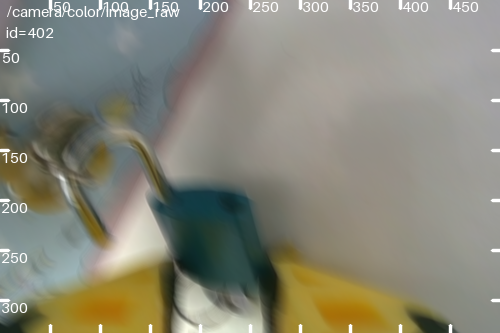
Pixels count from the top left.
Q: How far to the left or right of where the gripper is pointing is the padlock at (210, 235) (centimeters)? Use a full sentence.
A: Measured left/right from the fingertips, the padlock at (210, 235) sits 0.3 cm to the left.
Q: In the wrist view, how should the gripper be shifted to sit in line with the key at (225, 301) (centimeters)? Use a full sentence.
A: The alignment correction needed for the key at (225, 301) in the gripper frame is 0.0 cm to the right and 0.8 cm down.
